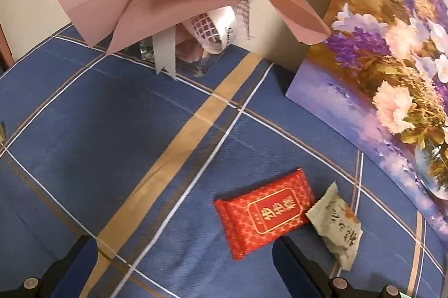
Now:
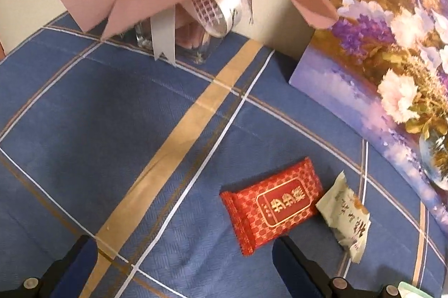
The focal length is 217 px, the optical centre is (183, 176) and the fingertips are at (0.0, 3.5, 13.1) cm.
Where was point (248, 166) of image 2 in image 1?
[242, 176]
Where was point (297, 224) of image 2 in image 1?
[287, 232]
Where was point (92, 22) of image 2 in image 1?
[97, 38]
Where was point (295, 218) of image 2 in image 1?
[285, 226]
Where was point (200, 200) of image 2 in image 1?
[195, 207]
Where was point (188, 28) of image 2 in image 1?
[189, 43]
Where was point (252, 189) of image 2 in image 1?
[243, 198]
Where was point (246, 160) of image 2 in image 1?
[240, 170]
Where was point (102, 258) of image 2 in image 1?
[102, 258]
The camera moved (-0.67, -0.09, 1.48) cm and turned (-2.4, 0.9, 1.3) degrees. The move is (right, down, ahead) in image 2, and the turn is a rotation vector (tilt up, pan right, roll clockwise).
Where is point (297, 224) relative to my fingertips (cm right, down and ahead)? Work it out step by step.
In image 1: (287, 232)
Lens distortion: too large to triangulate
Depth ≈ 19.0 cm
Right of the camera ≈ 11.3 cm
Down from the camera ≈ 4.8 cm
From the fingertips = (right, down, depth) − fingertips = (11.3, 4.8, 19.0) − (0.0, 3.5, 13.1) = (11.3, 1.3, 5.9) cm
If I closed now, would that point be between the fingertips? no
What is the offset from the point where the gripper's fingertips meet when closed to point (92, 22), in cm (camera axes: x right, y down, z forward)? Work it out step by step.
In image 1: (97, 38)
Lens distortion: too large to triangulate
Depth ≈ 15.7 cm
Right of the camera ≈ -8.8 cm
Down from the camera ≈ -14.9 cm
From the fingertips = (right, down, depth) − fingertips = (-8.8, -14.9, 15.7) − (0.0, 3.5, 13.1) = (-8.8, -18.4, 2.6) cm
If I closed now, would that point be between the fingertips? no
